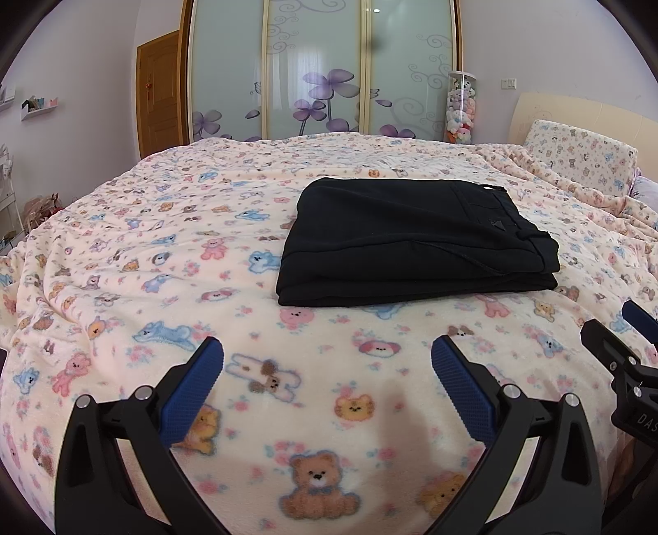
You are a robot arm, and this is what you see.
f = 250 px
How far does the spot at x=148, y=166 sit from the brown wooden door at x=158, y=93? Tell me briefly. approx 245.7 cm
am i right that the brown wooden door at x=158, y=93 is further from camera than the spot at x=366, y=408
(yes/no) Yes
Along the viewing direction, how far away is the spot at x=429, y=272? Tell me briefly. Depth: 19.4 cm.
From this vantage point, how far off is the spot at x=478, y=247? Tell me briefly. Roughly 20.9 cm from the viewpoint.
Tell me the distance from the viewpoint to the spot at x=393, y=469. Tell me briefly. Estimated at 8.9 cm.
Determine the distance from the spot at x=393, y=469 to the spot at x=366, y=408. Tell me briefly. ~3.9 cm
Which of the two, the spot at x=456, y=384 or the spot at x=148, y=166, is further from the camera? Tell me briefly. The spot at x=148, y=166.
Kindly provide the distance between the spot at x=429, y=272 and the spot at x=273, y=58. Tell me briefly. Just about 227.5 cm.
